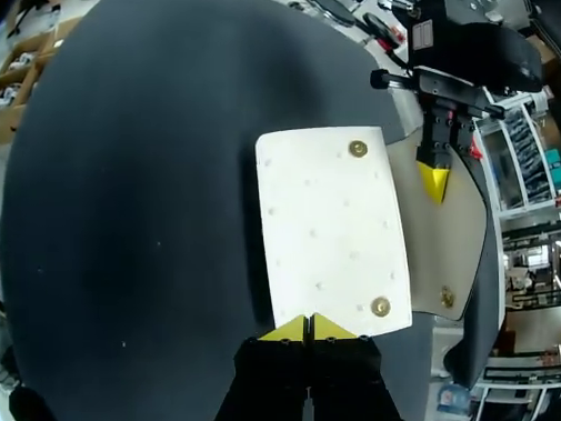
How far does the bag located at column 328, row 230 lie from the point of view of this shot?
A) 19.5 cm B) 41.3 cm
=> A)
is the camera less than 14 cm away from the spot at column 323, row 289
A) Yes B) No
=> B)
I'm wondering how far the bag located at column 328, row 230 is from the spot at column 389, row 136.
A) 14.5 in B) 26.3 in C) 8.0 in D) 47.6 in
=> A)
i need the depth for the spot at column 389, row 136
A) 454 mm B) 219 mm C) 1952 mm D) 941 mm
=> A)
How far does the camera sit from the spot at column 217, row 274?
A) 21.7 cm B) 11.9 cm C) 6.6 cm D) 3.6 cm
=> A)
